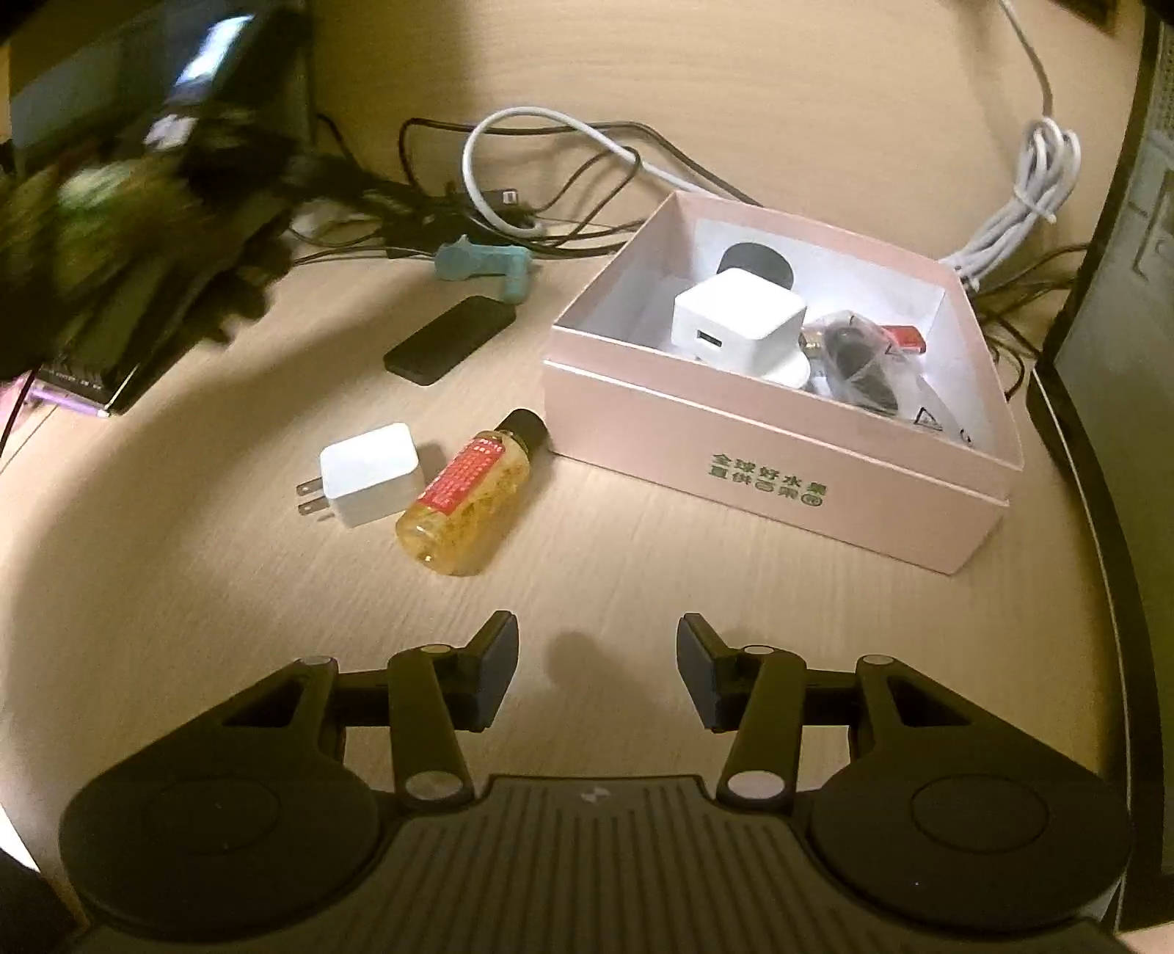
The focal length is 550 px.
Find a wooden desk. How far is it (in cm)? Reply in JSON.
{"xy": [625, 580], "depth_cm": 20.8}
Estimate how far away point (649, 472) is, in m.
0.23
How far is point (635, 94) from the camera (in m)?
0.33
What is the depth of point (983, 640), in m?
0.19
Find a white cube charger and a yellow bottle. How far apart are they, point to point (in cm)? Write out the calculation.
White cube charger: at (737, 332), depth ≈ 21.2 cm
Yellow bottle: at (469, 493), depth ≈ 20.2 cm
Gap across the image ≈ 12.5 cm
Depth gap = 21.2 − 20.2 = 1.0 cm
Distance = √(gap across the image² + depth gap²) = √(12.5² + 1.0²) = 12.5 cm
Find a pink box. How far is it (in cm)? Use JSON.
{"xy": [770, 471], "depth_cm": 20.9}
